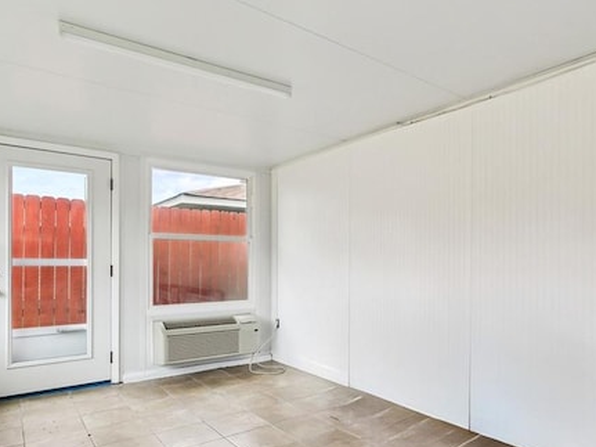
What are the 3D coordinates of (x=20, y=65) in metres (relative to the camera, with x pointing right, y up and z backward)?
(-1.55, 0.88, -2.56)

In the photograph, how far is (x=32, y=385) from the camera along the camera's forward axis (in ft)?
12.3

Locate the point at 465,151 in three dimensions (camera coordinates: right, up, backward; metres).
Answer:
(1.17, 0.50, -3.00)

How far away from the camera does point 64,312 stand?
13.0 ft

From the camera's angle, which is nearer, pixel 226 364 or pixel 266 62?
pixel 266 62

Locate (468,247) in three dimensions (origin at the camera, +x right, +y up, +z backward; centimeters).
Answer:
(118, -17, -294)

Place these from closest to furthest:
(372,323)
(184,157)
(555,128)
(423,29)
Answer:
1. (423,29)
2. (555,128)
3. (372,323)
4. (184,157)

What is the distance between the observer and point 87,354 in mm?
4025

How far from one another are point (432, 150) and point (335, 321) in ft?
6.05

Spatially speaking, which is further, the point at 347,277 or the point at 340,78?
the point at 347,277

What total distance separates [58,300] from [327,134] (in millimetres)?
2827

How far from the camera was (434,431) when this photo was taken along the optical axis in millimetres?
2867

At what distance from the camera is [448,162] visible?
3119 mm

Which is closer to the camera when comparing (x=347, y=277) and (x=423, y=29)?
(x=423, y=29)

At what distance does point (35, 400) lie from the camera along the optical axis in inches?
143

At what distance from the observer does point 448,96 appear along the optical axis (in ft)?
9.62

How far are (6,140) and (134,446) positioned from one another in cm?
273

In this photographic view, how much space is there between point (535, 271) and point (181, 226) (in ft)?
11.2

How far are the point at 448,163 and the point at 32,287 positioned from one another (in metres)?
3.62

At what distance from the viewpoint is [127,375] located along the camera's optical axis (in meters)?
4.15

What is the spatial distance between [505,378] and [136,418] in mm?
2637

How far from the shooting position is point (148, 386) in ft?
13.1

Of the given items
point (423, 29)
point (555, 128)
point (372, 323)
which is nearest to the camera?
point (423, 29)
